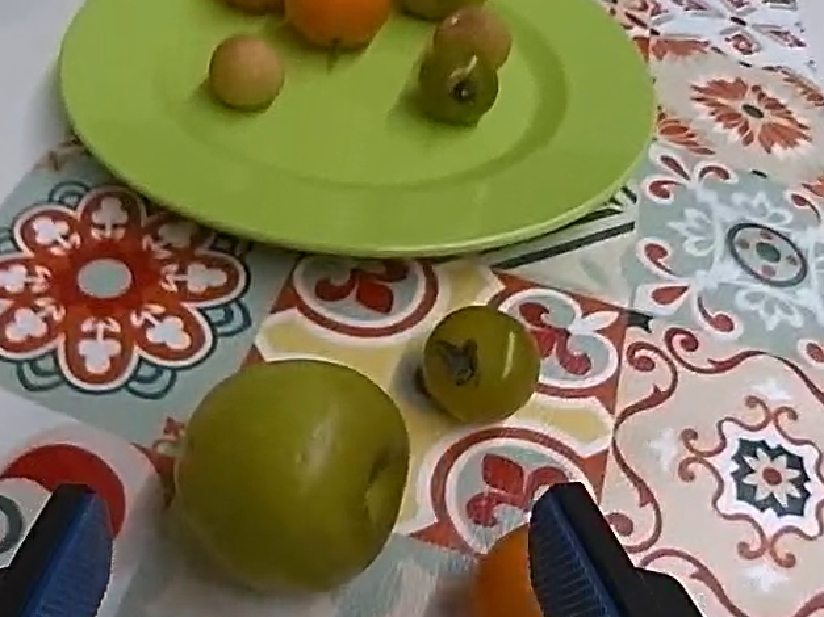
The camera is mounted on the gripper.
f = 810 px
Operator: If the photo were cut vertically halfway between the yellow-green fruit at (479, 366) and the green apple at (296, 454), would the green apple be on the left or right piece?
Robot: left
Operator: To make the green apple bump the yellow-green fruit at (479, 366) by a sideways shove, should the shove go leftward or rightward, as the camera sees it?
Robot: rightward
